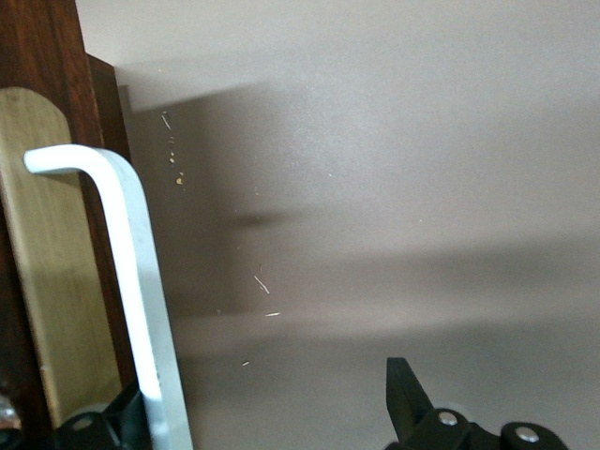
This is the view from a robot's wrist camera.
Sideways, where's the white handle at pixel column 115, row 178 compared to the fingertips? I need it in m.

left by 0.049

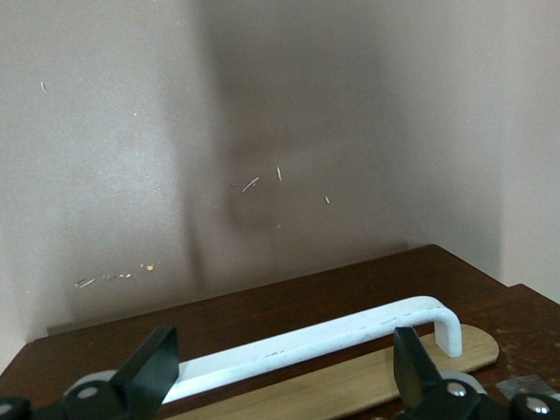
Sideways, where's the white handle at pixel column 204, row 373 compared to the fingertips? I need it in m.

left by 0.031

